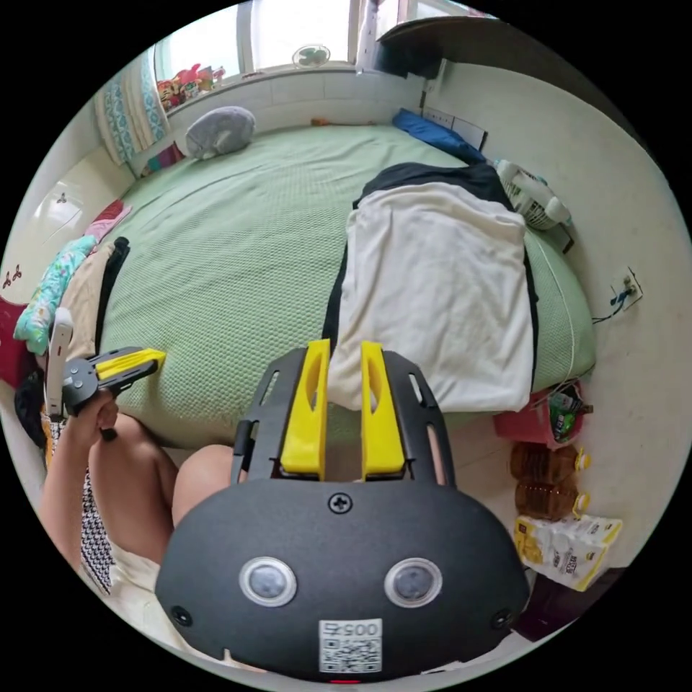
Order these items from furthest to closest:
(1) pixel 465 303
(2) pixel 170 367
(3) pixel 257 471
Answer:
1. (2) pixel 170 367
2. (1) pixel 465 303
3. (3) pixel 257 471

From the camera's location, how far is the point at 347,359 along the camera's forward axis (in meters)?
0.189

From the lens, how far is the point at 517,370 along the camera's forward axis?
185 millimetres

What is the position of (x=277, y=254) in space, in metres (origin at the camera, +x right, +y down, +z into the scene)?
(-0.111, -0.152, 0.288)

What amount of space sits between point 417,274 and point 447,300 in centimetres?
4.3

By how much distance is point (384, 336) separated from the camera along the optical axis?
19.2 centimetres

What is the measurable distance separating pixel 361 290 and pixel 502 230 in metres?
0.205

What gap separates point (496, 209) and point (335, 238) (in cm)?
25.2

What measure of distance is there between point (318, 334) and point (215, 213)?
17.01 inches

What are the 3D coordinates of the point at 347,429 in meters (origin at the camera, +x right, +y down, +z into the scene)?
(-0.001, 0.099, 0.243)

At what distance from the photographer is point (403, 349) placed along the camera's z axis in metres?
0.188

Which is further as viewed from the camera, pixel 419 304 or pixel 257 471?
pixel 419 304

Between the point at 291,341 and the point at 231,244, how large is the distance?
0.246 metres

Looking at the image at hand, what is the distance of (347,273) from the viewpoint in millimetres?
234

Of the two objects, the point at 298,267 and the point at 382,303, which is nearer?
the point at 382,303

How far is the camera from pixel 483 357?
19.3 centimetres

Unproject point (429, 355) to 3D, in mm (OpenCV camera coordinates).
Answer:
(81, 4, 188)

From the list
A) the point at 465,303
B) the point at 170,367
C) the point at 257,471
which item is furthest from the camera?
the point at 170,367

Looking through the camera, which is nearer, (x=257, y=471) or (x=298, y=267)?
(x=257, y=471)

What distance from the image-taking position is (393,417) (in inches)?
2.91

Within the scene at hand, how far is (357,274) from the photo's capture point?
217 millimetres

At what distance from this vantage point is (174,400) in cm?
22.8

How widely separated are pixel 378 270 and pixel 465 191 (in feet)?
0.644
